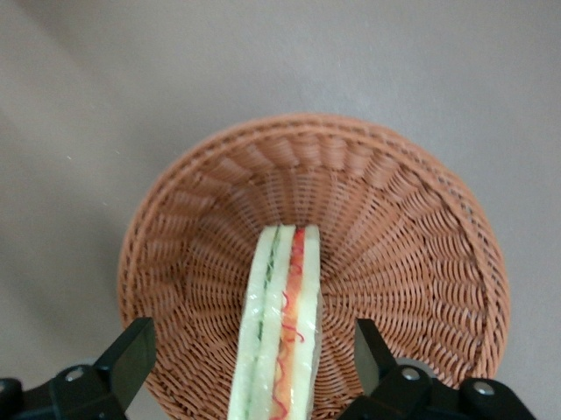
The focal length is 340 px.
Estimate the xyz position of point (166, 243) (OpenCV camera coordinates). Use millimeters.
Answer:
(-97, 24, 283)

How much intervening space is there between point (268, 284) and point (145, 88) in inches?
7.92

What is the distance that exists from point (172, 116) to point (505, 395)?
0.292m

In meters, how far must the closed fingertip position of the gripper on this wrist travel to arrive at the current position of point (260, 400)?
0.070

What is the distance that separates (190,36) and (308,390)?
28.6 cm

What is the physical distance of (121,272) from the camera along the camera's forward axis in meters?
0.268

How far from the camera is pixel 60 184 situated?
1.043 feet

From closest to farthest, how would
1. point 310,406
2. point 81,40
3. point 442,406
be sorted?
1. point 442,406
2. point 310,406
3. point 81,40

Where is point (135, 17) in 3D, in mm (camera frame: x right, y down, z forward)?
(-125, -168, 287)

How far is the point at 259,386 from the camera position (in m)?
0.206

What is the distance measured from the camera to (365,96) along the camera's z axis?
27.8 cm

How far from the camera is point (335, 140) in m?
0.242

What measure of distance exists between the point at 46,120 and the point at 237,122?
18.0 cm

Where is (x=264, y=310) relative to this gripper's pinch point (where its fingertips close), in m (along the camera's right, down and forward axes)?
(-0.001, 0.013, 0.069)

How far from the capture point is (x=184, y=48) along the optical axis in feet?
0.941

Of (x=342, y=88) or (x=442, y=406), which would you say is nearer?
(x=442, y=406)

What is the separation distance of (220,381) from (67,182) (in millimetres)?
234

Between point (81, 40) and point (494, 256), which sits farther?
point (81, 40)

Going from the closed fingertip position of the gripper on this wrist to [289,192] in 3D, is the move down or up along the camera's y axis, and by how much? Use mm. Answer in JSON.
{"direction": "up", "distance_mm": 70}

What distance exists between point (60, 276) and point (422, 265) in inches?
13.40

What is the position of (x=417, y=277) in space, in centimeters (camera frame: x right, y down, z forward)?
(11.2, 5.3, 28.2)

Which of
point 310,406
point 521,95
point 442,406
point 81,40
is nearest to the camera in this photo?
point 442,406

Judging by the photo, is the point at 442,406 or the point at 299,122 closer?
the point at 442,406

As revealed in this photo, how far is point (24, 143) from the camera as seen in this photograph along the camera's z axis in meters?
0.315

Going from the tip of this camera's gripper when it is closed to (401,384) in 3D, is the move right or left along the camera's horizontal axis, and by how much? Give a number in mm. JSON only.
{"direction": "right", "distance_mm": 47}

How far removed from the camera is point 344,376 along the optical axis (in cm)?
30.3

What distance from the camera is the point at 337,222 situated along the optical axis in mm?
282
